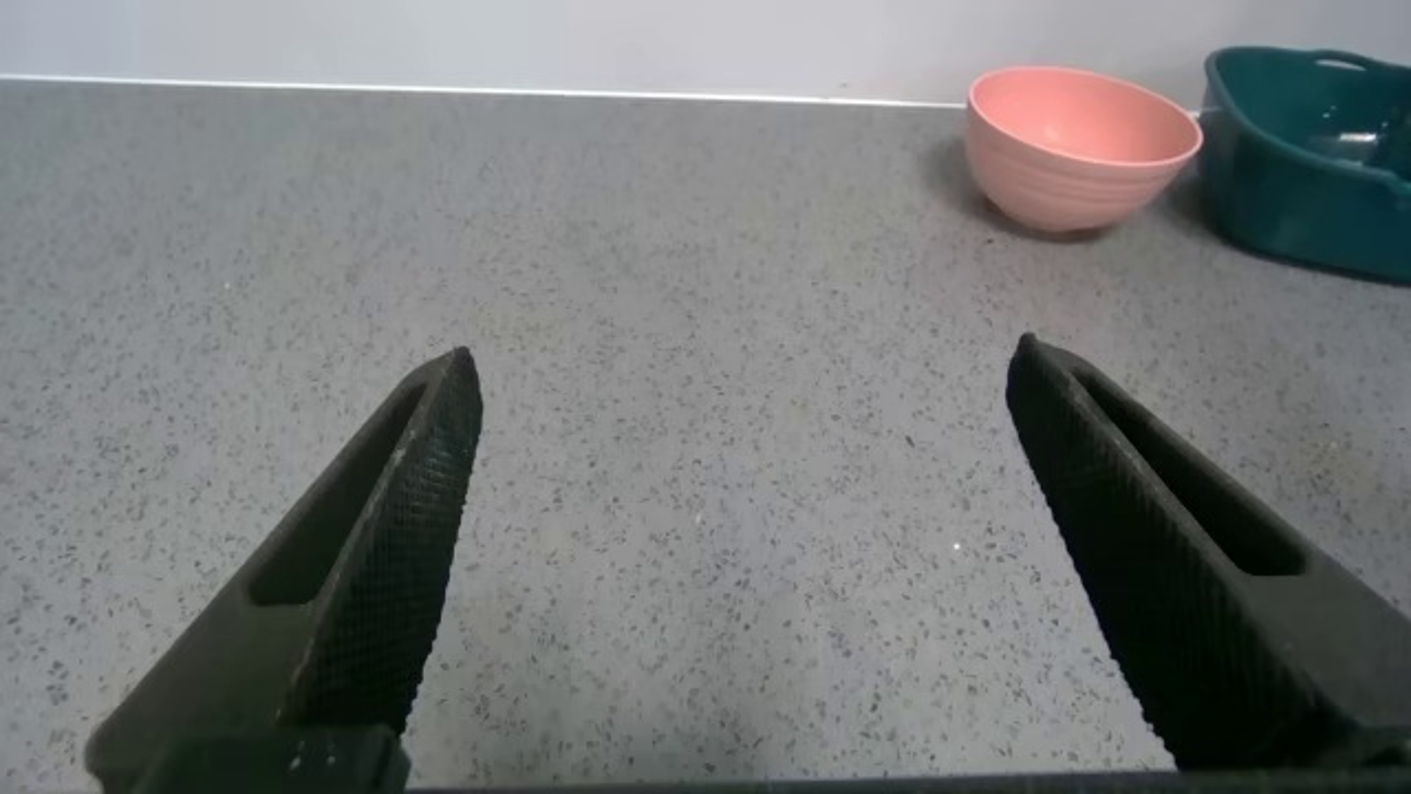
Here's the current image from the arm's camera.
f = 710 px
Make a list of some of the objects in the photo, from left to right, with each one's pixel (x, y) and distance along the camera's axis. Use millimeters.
1. pink bowl: [1008, 111]; 508 mm
2. teal plastic basket: [1304, 157]; 415 mm

